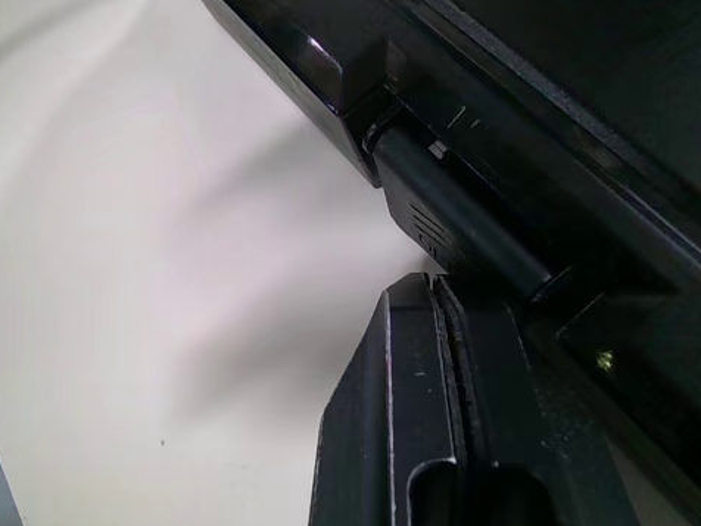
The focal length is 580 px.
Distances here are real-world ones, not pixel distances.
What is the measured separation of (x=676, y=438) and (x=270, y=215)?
0.263ft

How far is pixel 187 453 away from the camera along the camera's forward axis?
0.108 meters

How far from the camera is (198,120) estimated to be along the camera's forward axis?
0.128 metres

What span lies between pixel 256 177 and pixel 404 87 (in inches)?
1.97

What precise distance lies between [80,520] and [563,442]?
0.092 metres

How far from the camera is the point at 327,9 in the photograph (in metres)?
0.082

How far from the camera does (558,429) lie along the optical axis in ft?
0.204

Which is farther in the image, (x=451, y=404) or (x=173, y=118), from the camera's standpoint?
(x=173, y=118)

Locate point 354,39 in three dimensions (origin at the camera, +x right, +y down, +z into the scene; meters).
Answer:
(0.001, -0.030, 0.079)

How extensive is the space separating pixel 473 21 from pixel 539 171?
0.024 m

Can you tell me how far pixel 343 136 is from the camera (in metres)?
0.086

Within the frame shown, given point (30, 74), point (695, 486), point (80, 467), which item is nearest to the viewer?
point (695, 486)

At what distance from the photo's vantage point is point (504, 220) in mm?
73

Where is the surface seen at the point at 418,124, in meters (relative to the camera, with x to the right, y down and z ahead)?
(0.010, -0.019, 0.080)

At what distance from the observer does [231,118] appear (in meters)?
0.126

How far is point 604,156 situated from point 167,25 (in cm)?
11.1

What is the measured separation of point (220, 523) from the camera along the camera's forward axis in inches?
4.04

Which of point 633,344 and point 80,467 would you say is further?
point 80,467

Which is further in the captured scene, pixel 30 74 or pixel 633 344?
pixel 30 74

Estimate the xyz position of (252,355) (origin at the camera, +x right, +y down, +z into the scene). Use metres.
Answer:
(-0.018, 0.017, 0.110)

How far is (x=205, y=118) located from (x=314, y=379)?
62 millimetres

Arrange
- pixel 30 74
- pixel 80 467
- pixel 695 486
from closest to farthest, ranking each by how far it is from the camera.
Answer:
pixel 695 486, pixel 80 467, pixel 30 74

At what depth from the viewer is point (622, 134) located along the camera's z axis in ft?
0.225
